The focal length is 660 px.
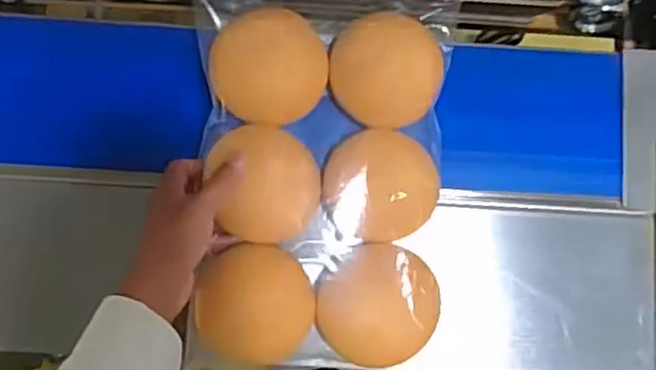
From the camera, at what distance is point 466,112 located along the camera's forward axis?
0.664m

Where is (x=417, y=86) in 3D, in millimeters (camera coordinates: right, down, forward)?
(76, -84, 566)

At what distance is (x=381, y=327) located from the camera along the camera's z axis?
0.550 metres

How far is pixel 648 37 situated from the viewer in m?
0.752

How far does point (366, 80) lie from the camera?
22.35 inches

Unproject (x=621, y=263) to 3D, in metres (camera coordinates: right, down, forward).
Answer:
(0.258, 0.069, 0.582)

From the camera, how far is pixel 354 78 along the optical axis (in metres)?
0.568

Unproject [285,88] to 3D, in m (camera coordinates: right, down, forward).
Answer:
(-0.037, -0.081, 0.556)

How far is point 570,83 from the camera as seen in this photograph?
0.629 meters

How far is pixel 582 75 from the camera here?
2.042 feet

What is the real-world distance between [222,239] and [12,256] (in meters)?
0.199

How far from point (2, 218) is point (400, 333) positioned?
364 millimetres

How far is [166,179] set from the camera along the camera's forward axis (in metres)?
0.527

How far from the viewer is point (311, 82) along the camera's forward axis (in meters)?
0.561

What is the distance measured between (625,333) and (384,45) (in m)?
0.326
